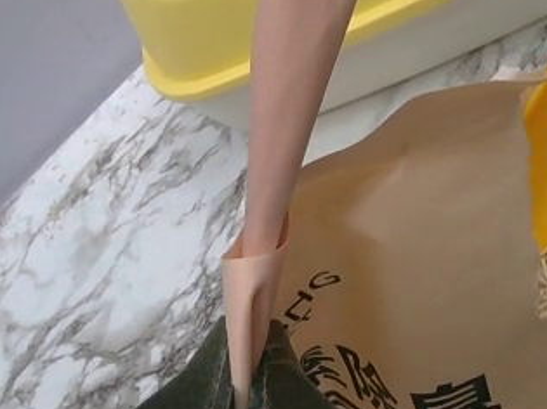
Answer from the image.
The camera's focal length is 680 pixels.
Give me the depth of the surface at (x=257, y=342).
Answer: About 11.0 cm.
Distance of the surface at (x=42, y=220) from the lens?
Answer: About 64.9 cm.
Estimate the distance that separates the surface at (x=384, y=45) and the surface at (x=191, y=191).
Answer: About 19.9 cm.
